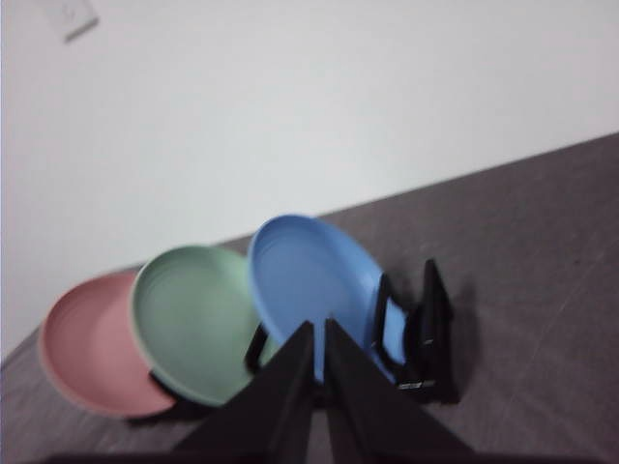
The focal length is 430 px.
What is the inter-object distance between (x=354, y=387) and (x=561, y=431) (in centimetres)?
33.0

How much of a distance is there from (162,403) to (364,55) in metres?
0.565

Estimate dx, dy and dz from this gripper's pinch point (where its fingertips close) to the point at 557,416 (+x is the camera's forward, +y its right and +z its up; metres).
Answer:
(0.220, 0.188, -0.116)

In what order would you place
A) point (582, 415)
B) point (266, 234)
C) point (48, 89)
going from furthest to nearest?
point (48, 89), point (266, 234), point (582, 415)

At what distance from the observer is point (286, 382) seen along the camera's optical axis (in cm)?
8.7

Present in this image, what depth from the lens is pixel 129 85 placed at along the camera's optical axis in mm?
792

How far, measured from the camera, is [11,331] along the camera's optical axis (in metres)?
1.048

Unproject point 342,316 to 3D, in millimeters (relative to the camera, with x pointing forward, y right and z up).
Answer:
(457, 27, -90)

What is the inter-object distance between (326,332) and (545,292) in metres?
0.415

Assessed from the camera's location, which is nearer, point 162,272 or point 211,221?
point 162,272

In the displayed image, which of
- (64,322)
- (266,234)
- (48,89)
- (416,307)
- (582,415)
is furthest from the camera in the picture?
(48,89)

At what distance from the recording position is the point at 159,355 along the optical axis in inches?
16.57

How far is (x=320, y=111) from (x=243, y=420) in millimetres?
711

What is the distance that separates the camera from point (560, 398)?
0.355m

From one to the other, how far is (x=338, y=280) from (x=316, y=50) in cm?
40.2

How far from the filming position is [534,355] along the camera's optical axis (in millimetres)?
397

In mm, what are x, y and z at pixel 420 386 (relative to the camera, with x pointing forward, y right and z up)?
(394, 93, -140)

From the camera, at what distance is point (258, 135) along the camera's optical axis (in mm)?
788

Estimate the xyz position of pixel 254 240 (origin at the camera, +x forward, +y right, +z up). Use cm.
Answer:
(38.9, -5.6, -0.9)

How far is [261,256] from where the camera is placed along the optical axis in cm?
40.9

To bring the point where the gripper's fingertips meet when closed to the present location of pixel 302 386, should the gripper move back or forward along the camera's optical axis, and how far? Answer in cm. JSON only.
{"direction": "back", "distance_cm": 3.0}

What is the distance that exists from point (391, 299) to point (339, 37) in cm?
43.3

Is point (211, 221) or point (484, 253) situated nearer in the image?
point (484, 253)

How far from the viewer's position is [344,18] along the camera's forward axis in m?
0.664

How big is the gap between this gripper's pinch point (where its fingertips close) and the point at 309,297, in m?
0.317

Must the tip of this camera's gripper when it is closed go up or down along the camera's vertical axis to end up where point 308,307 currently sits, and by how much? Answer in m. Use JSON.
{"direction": "down", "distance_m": 0.047}

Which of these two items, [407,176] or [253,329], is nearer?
[253,329]
